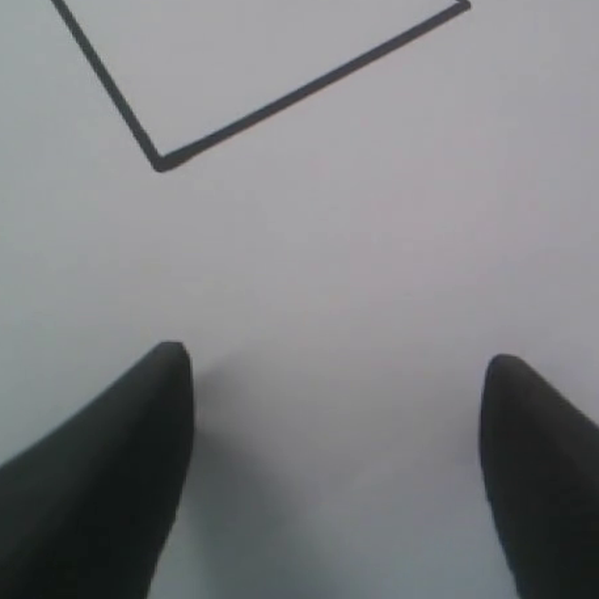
vertical error from the gripper's centerline to the drawn square at (199, 54), wrist view - 63 mm up
the drawn square at (199, 54) lateral side relative to the gripper - left
the drawn square at (199, 54) depth estimate - 163 mm
